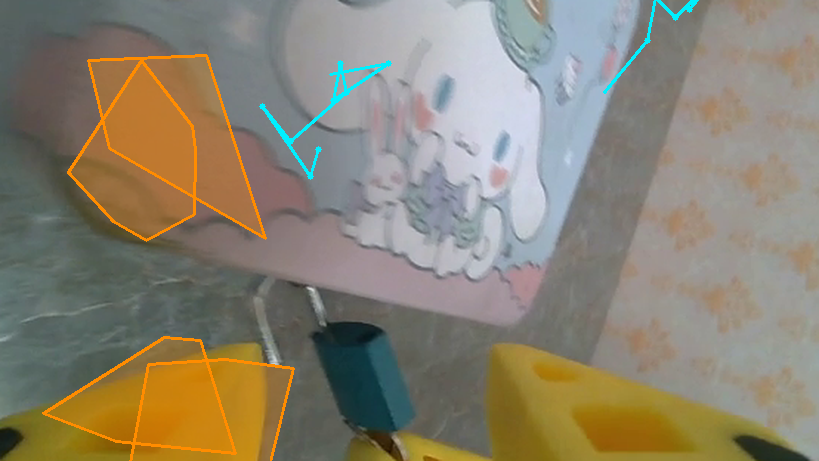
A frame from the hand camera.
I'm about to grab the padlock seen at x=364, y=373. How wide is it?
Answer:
1.9 centimetres
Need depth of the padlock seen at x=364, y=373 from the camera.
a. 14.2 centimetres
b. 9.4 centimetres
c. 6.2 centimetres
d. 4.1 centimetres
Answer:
a. 14.2 centimetres
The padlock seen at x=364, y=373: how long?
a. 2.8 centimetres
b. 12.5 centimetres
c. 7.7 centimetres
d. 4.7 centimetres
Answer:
a. 2.8 centimetres
